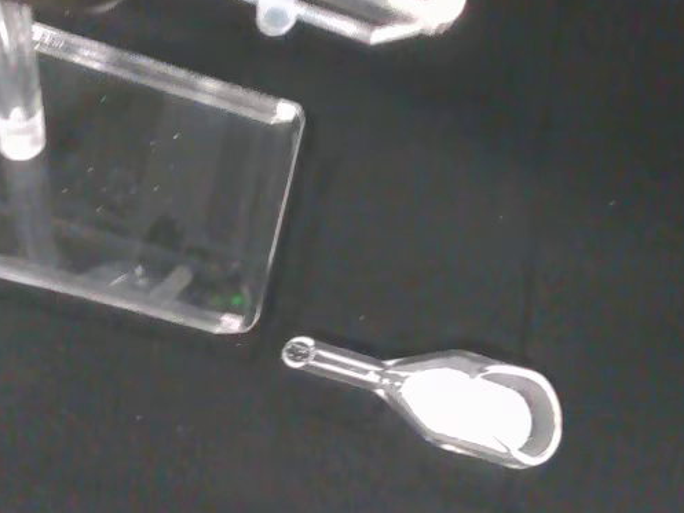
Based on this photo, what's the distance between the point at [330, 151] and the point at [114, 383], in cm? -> approximately 12.6 centimeters
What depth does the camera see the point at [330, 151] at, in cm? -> approximately 34.3 centimeters
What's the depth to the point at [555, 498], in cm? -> approximately 32.3 centimeters
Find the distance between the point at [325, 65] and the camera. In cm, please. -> approximately 35.5 centimeters
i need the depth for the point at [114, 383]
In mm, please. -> approximately 290 millimeters
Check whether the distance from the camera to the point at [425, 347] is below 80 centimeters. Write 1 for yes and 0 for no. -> 1
